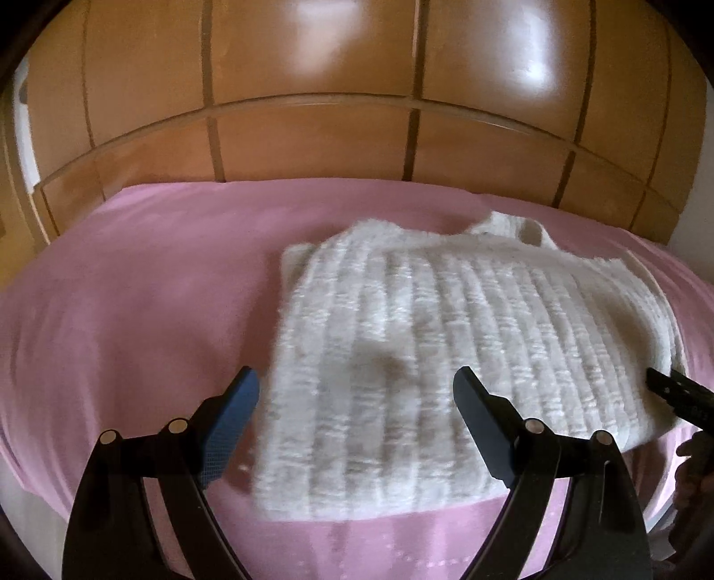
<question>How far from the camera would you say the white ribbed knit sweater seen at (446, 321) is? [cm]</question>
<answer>17.2</answer>
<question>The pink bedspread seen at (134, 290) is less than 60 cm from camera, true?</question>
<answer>Yes</answer>
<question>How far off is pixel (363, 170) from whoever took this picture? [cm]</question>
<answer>48.6</answer>
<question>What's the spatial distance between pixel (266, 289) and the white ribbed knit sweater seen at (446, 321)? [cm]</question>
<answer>16.7</answer>
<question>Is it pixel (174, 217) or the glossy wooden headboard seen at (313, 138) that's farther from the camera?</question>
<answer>glossy wooden headboard seen at (313, 138)</answer>
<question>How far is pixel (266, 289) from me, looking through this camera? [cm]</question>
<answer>25.1</answer>
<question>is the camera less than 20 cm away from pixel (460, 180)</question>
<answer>No</answer>
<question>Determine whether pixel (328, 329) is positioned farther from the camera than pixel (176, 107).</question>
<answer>No</answer>
